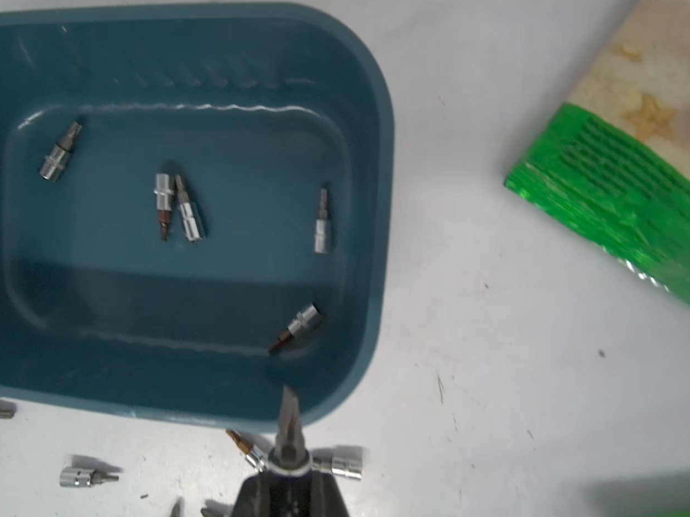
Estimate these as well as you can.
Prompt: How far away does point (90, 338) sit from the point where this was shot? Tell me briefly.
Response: Point (90, 338) lies at roughly 0.214 meters from the camera.

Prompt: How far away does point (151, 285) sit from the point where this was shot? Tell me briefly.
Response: Point (151, 285) lies at roughly 0.215 meters from the camera.

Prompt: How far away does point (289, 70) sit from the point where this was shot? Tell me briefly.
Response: Point (289, 70) lies at roughly 0.191 meters from the camera.

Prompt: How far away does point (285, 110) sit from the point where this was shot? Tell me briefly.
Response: Point (285, 110) lies at roughly 0.214 meters from the camera.

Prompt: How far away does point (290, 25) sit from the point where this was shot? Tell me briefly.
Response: Point (290, 25) lies at roughly 0.155 meters from the camera.

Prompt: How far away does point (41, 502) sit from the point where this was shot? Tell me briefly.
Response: Point (41, 502) lies at roughly 0.217 meters from the camera.

